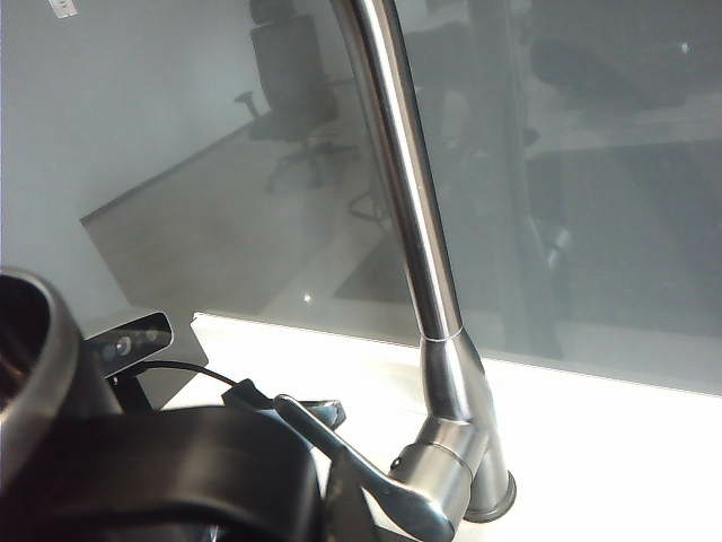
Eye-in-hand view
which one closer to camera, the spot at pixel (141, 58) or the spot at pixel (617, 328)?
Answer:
The spot at pixel (617, 328)
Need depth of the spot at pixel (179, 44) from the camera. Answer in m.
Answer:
0.365 m
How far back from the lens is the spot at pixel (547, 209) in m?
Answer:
0.299 m
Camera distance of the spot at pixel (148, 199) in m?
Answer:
0.466 m
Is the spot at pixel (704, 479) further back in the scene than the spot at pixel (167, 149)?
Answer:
No
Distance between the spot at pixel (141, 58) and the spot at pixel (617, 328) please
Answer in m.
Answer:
0.386 m
